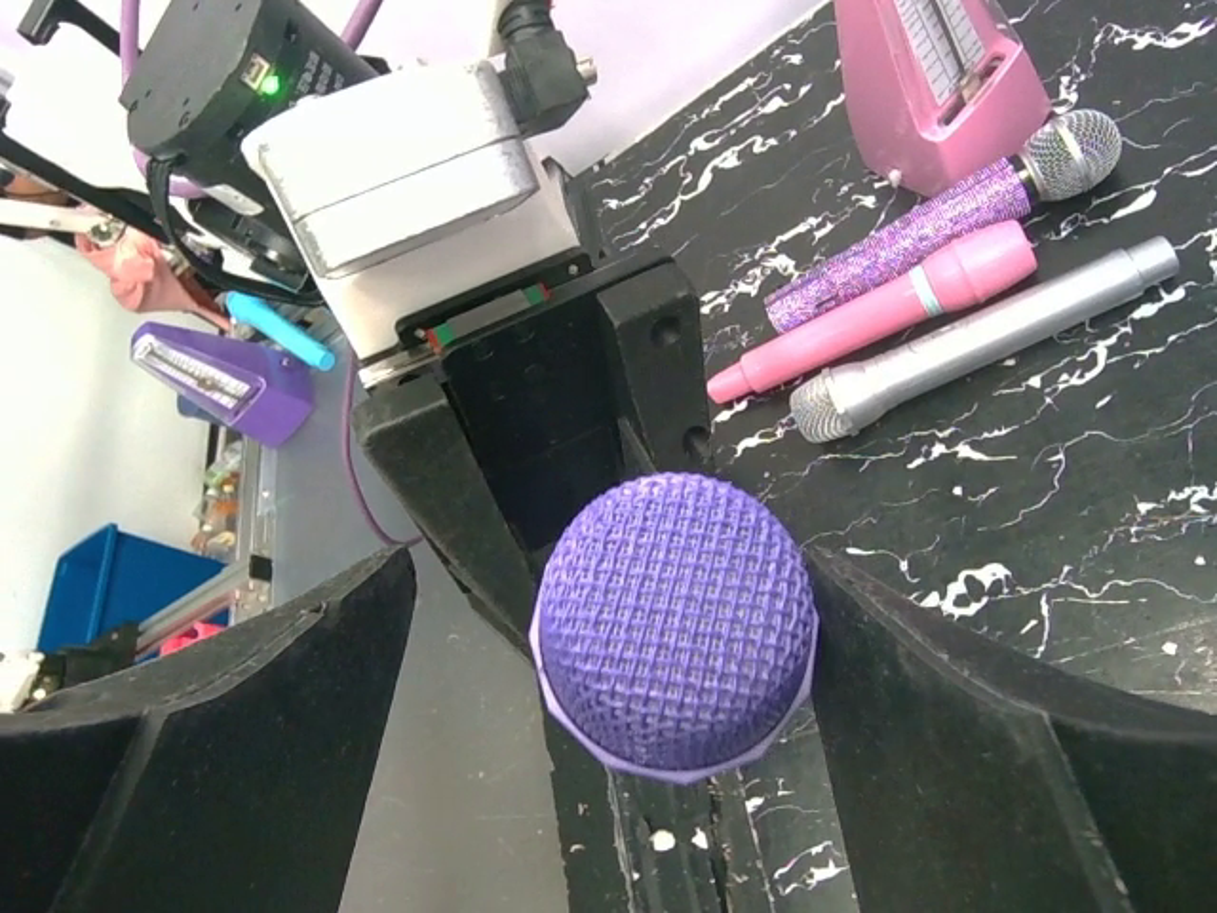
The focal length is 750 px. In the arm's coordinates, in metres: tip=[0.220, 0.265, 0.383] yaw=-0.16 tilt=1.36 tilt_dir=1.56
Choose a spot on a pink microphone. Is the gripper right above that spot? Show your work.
Pink microphone: pixel (991, 257)
Spot straight below the gripper: (967, 728)
Error right in the picture ≈ 0.075 m
Error up in the picture ≈ 0.272 m
Picture right, in the arm's axes = (cos(yaw), sin(yaw)) = (cos(-0.16), sin(-0.16)) = (0.987, -0.159)
Picture up, in the arm's axes = (-sin(yaw), cos(yaw)) = (0.159, 0.987)
Move = error right × picture right + error up × picture up = 0.075 × (0.987, -0.159) + 0.272 × (0.159, 0.987) = (0.117, 0.257) m
Goal = tip + move = (0.220, 0.265) + (0.117, 0.257) = (0.337, 0.522) m
Length of the move = √(0.117² + 0.257²) = 0.282 m
Lined up (within 0.02 m)? 0.282 ≥ 0.02, so no
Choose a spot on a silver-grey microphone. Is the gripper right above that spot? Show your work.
Silver-grey microphone: pixel (843, 398)
Spot straight below the gripper: (967, 728)
Error right in the picture ≈ -0.030 m
Error up in the picture ≈ 0.203 m
Picture right, in the arm's axes = (cos(yaw), sin(yaw)) = (cos(-0.16), sin(-0.16)) = (0.987, -0.159)
Picture up, in the arm's axes = (-sin(yaw), cos(yaw)) = (0.159, 0.987)
Move = error right × picture right + error up × picture up = -0.030 × (0.987, -0.159) + 0.203 × (0.159, 0.987) = (0.003, 0.205) m
Goal = tip + move = (0.220, 0.265) + (0.003, 0.205) = (0.223, 0.470) m
Length of the move = √(0.003² + 0.205²) = 0.205 m
Lined up (within 0.02 m)? 0.205 ≥ 0.02, so no
